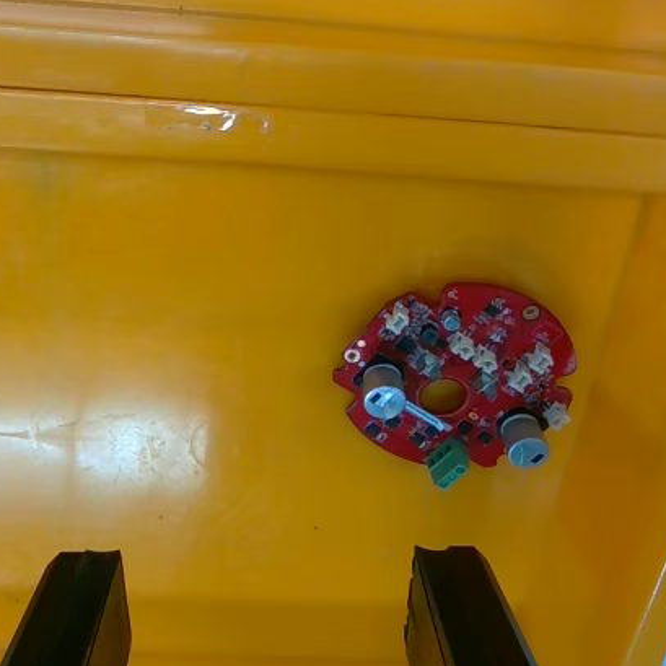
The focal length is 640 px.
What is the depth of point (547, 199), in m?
0.24
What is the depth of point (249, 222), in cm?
23.6
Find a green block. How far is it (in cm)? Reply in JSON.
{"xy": [446, 463], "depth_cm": 26.3}
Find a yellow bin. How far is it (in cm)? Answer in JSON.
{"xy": [158, 111], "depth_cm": 15.9}
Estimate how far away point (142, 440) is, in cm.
27.1
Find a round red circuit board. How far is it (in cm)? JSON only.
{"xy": [499, 350], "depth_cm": 24.5}
